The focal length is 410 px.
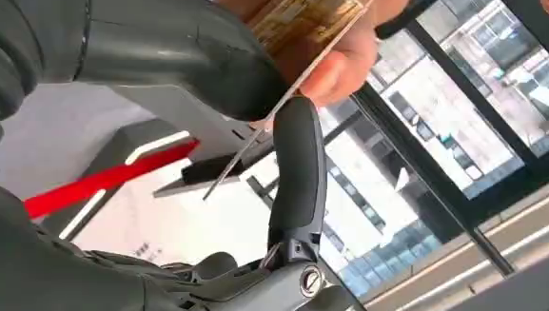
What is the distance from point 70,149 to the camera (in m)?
2.88

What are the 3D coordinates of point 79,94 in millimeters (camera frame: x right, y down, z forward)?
(-1116, -349, 2342)

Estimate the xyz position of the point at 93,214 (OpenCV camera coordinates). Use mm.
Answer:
(-1557, 509, 3530)

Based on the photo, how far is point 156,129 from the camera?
3.35 meters

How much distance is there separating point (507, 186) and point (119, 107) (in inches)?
103.27

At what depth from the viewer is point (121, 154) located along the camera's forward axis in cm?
321.1

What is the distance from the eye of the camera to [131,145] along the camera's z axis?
124.09 inches

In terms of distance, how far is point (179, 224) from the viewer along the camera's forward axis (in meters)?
3.45

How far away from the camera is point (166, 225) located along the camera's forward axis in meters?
3.45

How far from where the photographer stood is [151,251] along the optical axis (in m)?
3.48

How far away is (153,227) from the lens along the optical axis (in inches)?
135.75

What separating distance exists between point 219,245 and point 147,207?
26.90 inches

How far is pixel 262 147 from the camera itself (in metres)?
1.25

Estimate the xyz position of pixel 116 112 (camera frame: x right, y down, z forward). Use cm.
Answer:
(-111.5, -30.3, 289.8)
